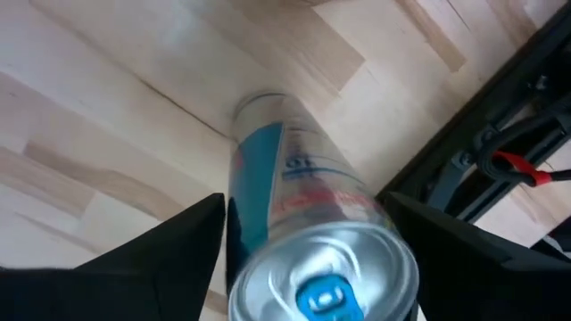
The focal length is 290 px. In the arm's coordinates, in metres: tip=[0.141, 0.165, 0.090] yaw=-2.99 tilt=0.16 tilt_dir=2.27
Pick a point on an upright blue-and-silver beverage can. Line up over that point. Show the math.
Upright blue-and-silver beverage can: pixel (303, 222)
Spot straight below the gripper: (310, 208)
Error right in the picture ≈ -0.009 m
Error up in the picture ≈ 0.023 m, ignoring height (the point only appears below the landing spot because of the viewpoint)
Picture right, in the arm's axes = (cos(yaw), sin(yaw)) = (cos(-2.99), sin(-2.99)) = (-0.989, -0.151)
Picture up, in the arm's axes = (-sin(yaw), cos(yaw)) = (0.151, -0.989)
Move = error right × picture right + error up × picture up = -0.009 × (-0.989, -0.151) + 0.023 × (0.151, -0.989) = (0.012, -0.021) m
New position = tip + move = (0.141, 0.165) + (0.012, -0.021) = (0.153, 0.144) m
Distance to move = √(0.012² + (-0.021)²) = 0.024 m
Already lined up (within 0.02 m)? 0.024 ≥ 0.02, so no
